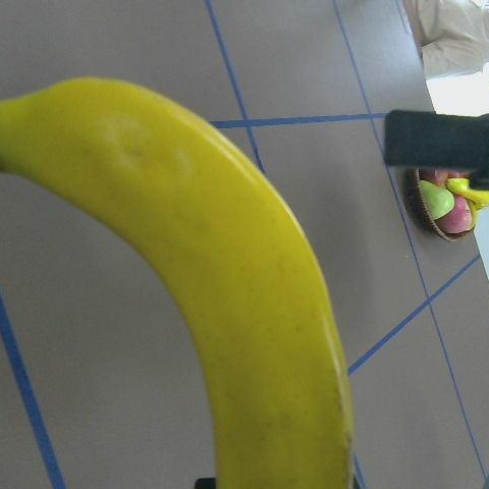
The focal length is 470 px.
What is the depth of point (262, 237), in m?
0.116
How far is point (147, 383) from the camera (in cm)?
47.1
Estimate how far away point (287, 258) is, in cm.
11.6
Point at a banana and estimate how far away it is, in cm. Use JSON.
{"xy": [113, 147], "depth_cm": 11.6}
